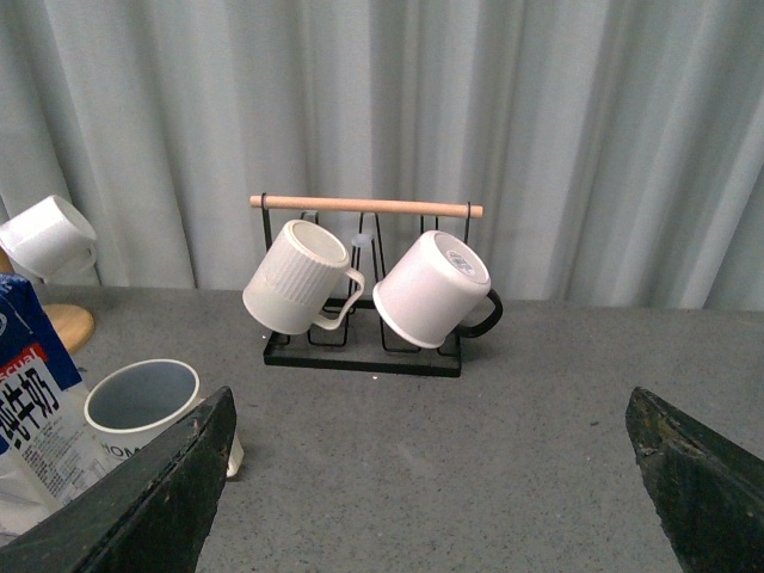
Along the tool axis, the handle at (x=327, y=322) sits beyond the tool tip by 36.1 cm.
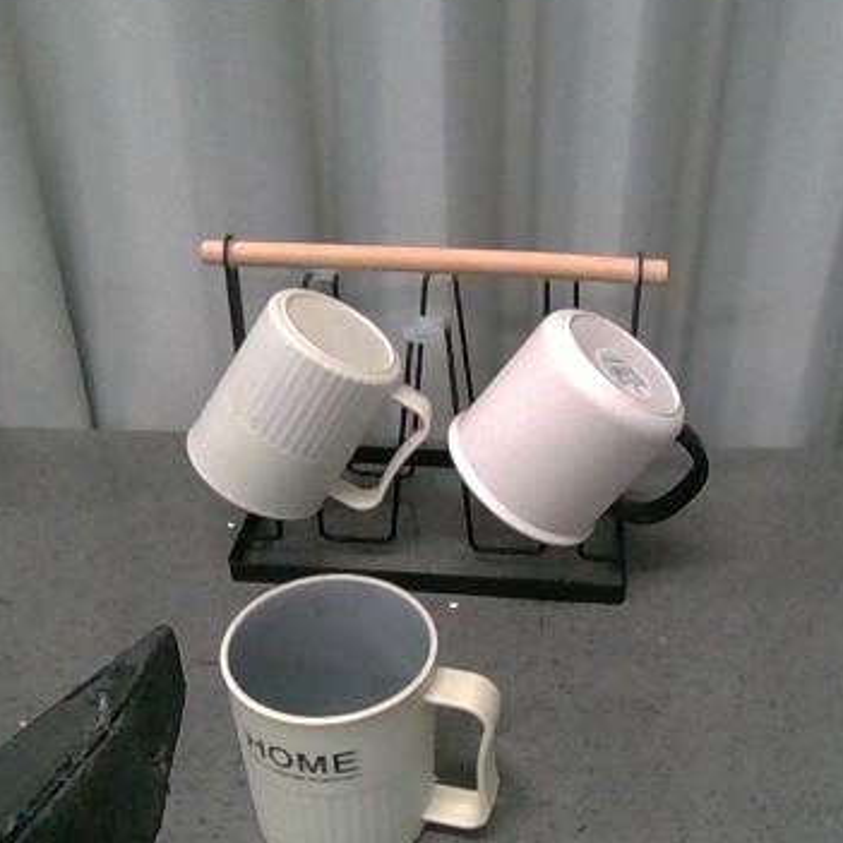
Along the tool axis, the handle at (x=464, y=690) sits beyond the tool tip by 19.3 cm.
